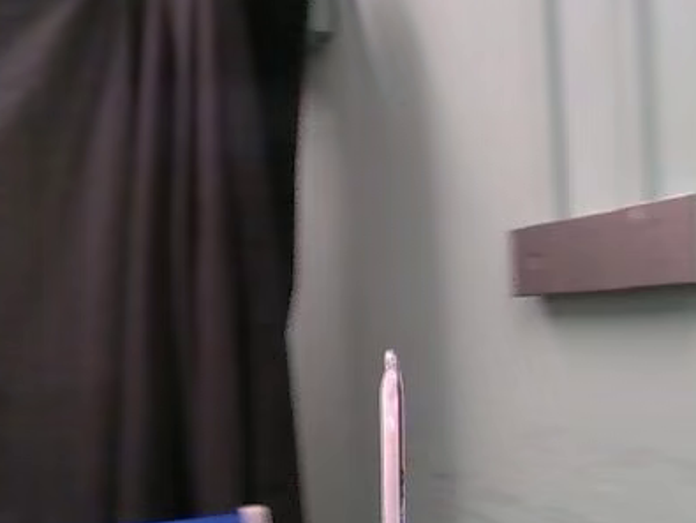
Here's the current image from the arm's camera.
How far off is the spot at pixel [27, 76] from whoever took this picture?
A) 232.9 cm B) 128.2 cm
B

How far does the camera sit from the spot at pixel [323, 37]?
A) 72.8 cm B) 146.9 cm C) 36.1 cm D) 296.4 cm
B

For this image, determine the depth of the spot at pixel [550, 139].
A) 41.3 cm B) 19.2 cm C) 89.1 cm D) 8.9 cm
C

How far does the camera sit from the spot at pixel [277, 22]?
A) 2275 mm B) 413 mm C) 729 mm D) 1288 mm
D

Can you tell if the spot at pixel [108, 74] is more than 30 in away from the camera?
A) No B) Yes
B

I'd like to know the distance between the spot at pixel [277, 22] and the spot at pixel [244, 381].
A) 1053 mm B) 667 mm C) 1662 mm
B

